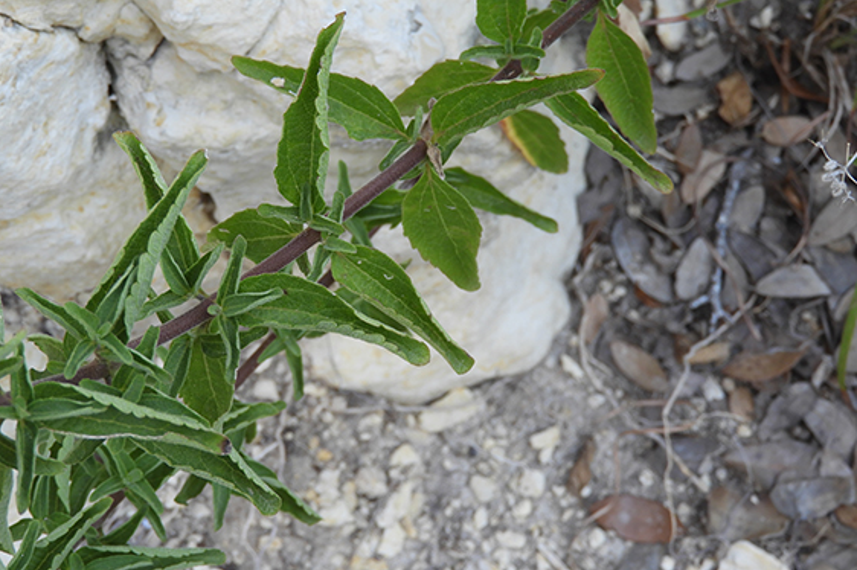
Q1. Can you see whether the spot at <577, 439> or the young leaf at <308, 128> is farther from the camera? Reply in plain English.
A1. I think the spot at <577, 439>.

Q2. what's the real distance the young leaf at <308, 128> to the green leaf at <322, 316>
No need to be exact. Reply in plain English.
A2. approx 44 millimetres

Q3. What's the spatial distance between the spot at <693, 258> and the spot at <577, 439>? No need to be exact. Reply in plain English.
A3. I get 82 millimetres.

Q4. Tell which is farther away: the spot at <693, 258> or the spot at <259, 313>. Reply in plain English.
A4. I'd go with the spot at <693, 258>.

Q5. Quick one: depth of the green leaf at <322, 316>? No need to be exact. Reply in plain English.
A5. Around 298 millimetres.

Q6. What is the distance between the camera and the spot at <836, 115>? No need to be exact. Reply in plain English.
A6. That's 474 millimetres.

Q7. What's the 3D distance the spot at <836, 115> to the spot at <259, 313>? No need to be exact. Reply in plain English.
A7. approx 271 millimetres

